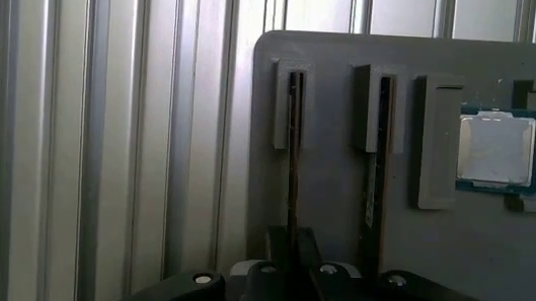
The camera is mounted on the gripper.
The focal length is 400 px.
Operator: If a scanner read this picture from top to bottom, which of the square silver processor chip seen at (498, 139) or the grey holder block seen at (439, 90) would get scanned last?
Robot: the square silver processor chip
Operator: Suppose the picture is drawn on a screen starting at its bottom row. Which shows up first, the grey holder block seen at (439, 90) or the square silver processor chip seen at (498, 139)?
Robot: the square silver processor chip
